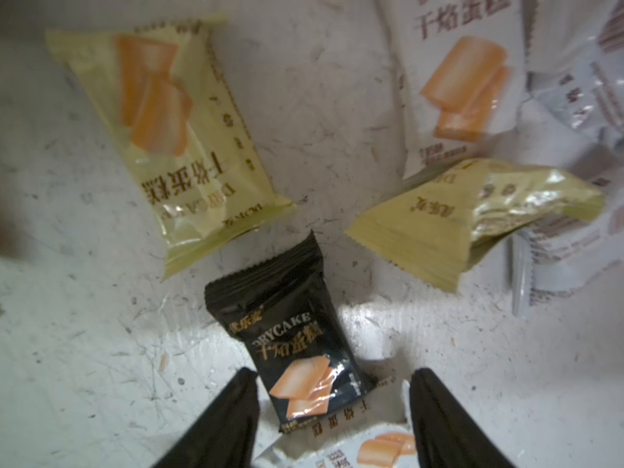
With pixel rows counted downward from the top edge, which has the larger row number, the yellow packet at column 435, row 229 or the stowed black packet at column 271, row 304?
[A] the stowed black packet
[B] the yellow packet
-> [A]
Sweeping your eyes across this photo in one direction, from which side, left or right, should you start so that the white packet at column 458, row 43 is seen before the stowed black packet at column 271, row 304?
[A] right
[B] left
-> [A]
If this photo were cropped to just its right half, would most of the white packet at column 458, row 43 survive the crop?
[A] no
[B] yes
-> [B]
